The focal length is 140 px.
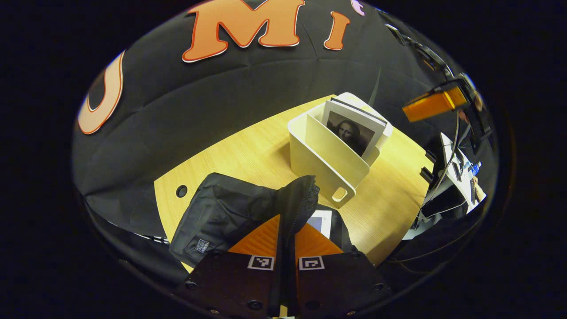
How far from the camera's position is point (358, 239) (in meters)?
0.324

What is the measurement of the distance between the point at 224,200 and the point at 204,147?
34.4 centimetres

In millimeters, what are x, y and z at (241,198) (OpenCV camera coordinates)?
(-105, 102, 337)

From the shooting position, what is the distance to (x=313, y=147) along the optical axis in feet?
1.495

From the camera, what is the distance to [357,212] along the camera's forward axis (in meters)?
0.381

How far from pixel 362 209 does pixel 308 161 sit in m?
0.263

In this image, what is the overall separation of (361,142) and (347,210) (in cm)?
23.6

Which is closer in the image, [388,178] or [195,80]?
[195,80]

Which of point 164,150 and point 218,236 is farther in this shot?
point 164,150

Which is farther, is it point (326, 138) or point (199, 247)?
point (326, 138)

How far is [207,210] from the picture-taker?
305 millimetres

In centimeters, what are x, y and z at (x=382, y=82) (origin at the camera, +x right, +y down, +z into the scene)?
(81.6, -74.8, 74.5)

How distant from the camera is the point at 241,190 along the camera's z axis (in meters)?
0.351

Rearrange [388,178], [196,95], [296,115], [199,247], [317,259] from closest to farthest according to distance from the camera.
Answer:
1. [317,259]
2. [199,247]
3. [196,95]
4. [388,178]
5. [296,115]

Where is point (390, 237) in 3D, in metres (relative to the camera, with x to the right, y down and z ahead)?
(0.361, 0.283, 0.304)

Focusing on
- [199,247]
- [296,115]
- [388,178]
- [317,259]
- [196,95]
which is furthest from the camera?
[296,115]

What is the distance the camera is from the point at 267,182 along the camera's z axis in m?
0.465

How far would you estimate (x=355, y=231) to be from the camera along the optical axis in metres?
0.341

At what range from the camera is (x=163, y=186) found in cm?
45.2

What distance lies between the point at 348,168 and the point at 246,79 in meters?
0.473

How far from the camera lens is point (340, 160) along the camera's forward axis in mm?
397

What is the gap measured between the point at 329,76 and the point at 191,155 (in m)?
0.824

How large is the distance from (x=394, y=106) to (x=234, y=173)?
129.0 centimetres
